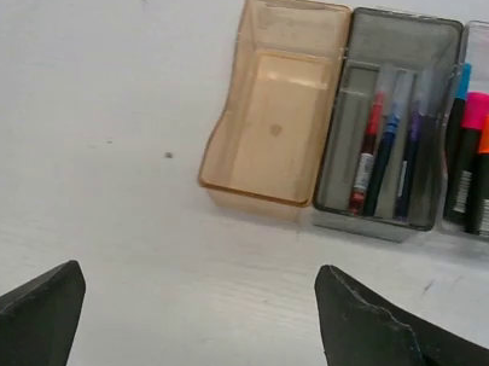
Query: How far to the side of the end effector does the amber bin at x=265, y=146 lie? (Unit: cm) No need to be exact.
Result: 4 centimeters right
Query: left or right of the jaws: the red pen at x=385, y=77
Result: right
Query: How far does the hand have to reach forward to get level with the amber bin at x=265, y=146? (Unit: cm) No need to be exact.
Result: 22 centimeters
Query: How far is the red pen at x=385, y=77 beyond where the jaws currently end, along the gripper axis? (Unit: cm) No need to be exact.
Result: 27 centimeters
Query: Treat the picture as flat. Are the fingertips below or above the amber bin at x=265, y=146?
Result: below
